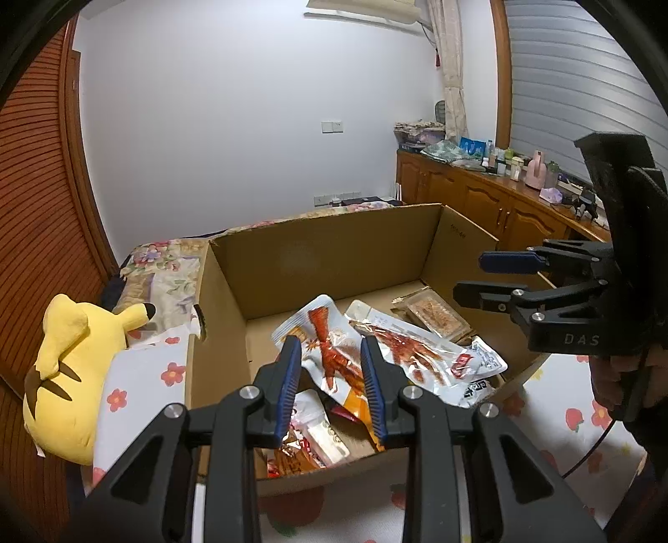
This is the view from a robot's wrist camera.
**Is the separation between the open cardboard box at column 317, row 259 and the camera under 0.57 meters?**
yes

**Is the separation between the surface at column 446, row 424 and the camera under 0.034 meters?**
no

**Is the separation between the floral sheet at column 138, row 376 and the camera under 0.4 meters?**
yes

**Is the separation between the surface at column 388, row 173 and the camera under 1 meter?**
no

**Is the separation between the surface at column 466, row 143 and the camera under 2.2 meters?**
yes

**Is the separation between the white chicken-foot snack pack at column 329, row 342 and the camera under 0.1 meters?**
no

